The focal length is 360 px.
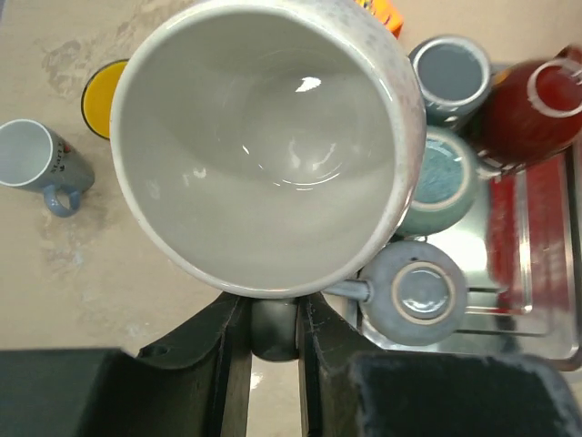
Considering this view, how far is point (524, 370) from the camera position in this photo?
1.27 inches

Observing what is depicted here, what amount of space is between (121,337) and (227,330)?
14.56 inches

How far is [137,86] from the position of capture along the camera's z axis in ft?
0.302

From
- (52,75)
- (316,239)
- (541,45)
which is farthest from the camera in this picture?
(52,75)

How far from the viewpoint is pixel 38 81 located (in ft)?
1.490

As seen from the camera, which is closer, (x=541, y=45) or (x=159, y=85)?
(x=159, y=85)

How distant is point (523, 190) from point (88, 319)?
512mm

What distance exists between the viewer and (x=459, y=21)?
0.434 m

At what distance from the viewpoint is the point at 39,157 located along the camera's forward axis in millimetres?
358

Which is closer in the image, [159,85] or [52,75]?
[159,85]

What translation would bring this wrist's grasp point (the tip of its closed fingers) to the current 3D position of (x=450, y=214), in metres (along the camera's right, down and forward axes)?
(0.145, -0.031, 0.167)

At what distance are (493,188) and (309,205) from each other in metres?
0.345

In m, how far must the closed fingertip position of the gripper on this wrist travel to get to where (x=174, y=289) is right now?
0.287

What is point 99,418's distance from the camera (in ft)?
0.116

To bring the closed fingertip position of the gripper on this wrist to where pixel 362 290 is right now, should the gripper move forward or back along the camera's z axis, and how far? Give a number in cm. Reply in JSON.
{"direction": "forward", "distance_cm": 16.4}

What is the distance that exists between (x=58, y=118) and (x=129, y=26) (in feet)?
0.495

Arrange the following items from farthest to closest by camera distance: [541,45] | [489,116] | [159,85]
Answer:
[541,45] > [489,116] > [159,85]

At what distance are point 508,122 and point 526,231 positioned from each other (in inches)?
4.90

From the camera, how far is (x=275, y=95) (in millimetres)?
121

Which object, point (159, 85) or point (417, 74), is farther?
point (417, 74)

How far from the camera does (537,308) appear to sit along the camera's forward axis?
37.3 centimetres

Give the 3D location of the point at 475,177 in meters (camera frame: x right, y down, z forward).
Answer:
(0.160, -0.039, 0.316)

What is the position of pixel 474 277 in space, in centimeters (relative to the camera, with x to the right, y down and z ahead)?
(19.3, 6.0, 38.2)

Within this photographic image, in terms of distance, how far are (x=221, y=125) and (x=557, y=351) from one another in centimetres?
41.9

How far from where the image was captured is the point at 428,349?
14.36 inches

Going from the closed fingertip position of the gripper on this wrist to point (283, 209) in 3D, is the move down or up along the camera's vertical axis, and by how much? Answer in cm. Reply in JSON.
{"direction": "up", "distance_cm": 2.9}

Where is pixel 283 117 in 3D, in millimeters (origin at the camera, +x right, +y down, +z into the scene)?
(-5, -37, 127)
